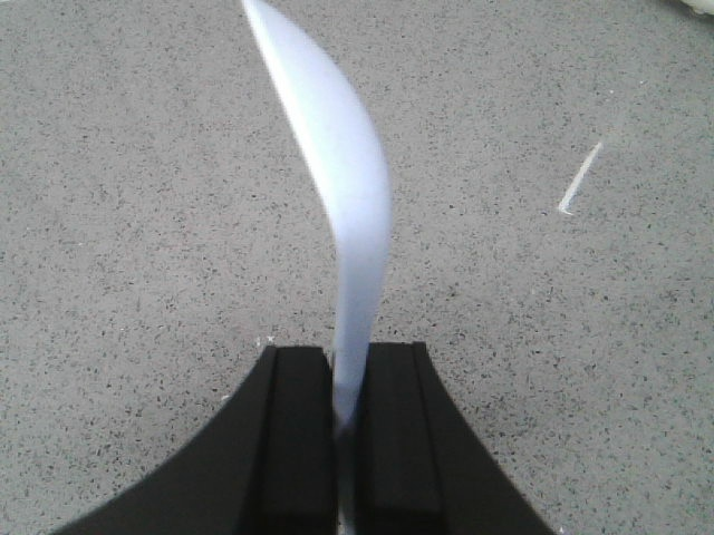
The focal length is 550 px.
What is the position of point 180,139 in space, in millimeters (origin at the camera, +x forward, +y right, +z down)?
(429, -127, -82)

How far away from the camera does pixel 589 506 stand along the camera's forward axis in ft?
1.03

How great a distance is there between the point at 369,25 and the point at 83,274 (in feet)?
1.01

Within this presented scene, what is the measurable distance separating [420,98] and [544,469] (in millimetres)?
281

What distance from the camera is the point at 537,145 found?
41.8 centimetres

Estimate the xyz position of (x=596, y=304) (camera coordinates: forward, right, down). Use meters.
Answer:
(0.363, 0.167, 0.040)

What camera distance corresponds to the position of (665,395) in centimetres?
33.7

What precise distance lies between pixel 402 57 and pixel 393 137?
0.08 meters

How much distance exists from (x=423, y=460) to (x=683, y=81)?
473 millimetres

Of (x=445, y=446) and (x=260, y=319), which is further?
(x=260, y=319)

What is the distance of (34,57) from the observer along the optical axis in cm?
46.9

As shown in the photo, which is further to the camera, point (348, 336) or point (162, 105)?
point (162, 105)

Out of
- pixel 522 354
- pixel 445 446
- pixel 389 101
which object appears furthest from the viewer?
pixel 389 101

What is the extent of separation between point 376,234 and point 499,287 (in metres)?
0.30

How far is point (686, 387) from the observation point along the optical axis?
0.34 meters

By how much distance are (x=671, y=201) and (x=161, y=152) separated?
1.240ft

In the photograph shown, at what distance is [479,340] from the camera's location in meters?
0.36

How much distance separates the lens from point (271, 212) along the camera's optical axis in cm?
39.9

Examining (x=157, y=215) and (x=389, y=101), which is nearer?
(x=157, y=215)

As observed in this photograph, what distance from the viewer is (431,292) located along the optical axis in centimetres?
37.0

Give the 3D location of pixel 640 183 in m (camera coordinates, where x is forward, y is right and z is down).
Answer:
(0.401, 0.217, -0.045)

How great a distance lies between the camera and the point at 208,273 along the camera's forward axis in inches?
14.94

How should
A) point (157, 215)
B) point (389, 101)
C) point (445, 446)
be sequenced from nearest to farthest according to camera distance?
point (445, 446), point (157, 215), point (389, 101)
